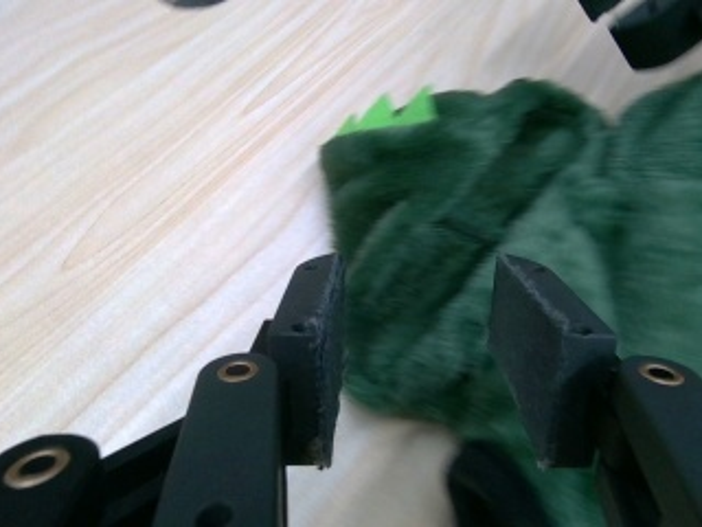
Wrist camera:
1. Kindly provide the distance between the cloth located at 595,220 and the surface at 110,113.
21.2 cm.
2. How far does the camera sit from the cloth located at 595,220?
14.3 cm.
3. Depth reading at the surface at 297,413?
7.7 cm.
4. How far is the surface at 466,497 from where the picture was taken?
11.2 cm.
